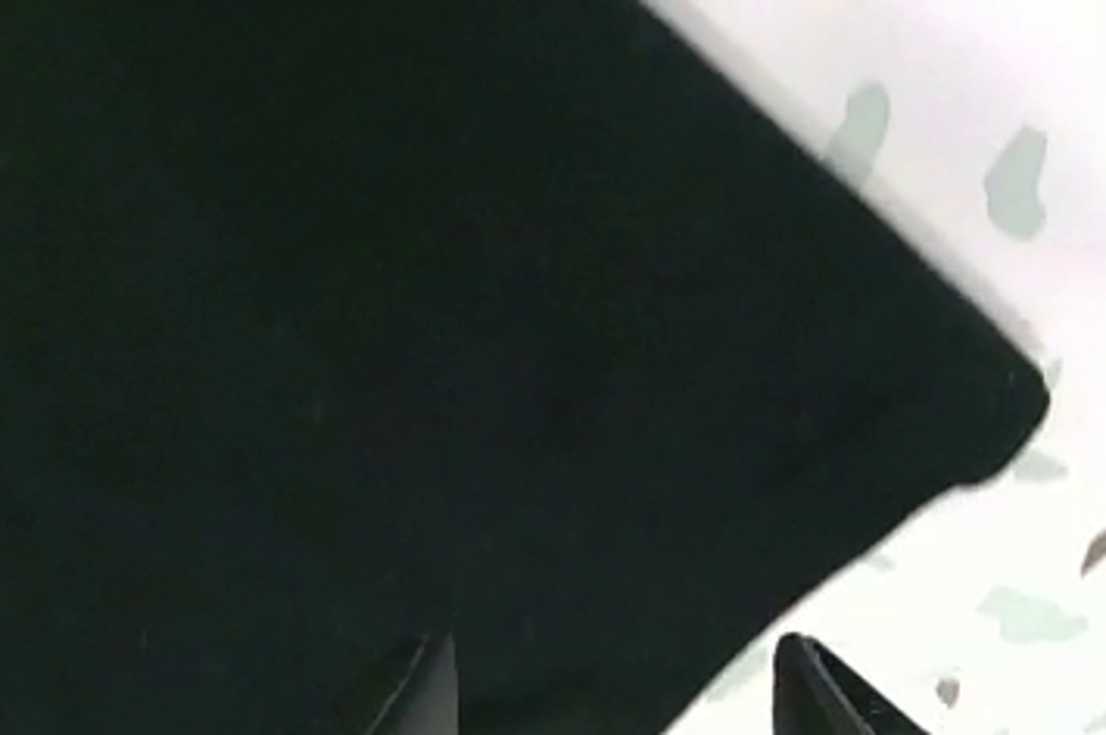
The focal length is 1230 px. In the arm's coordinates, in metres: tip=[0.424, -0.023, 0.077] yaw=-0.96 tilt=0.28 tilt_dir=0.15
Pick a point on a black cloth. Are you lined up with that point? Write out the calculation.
Black cloth: at (185, 266)
Where the gripper would land: (567, 394)
Offset right in the picture ≈ -0.056 m
Offset up in the picture ≈ 0.026 m
Picture right, in the arm's axes = (cos(yaw), sin(yaw)) = (cos(-0.96), sin(-0.96)) = (0.574, -0.819)
Picture up, in the arm's axes = (-sin(yaw), cos(yaw)) = (0.819, 0.574)
Move = offset right × picture right + offset up × picture up = -0.056 × (0.574, -0.819) + 0.026 × (0.819, 0.574) = (-0.011, 0.061) m
New position = tip + move = (0.424, -0.023) + (-0.011, 0.061) = (0.413, 0.038) m
Length of the move = √((-0.011)² + 0.061²) = 0.062 m
Lined up (within 0.02 m)? 0.062 ≥ 0.02, so no
